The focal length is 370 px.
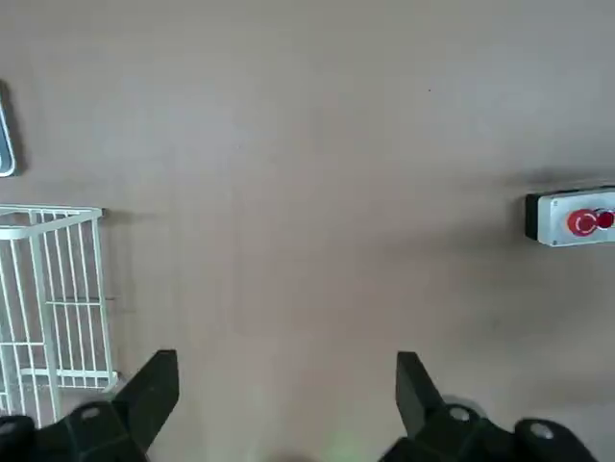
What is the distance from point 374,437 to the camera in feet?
2.23

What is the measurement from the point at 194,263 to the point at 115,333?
7.69 inches

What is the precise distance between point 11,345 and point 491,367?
0.84 metres

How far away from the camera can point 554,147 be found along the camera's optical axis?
1.859ft

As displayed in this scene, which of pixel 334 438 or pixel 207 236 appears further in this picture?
pixel 334 438

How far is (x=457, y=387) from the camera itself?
65.5cm

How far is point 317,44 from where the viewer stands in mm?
542

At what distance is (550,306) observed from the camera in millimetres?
621

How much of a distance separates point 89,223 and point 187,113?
0.792 ft

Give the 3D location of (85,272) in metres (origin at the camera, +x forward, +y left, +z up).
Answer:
(0.618, 0.374, -0.061)

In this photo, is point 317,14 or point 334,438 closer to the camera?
point 317,14

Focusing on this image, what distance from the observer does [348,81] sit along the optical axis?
55.2 centimetres

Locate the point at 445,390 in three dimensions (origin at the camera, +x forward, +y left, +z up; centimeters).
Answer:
(65.7, -24.1, -27.3)

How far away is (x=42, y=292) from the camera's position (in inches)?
19.35

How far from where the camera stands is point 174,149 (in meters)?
0.58

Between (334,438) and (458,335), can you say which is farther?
(334,438)

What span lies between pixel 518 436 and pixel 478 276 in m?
0.57
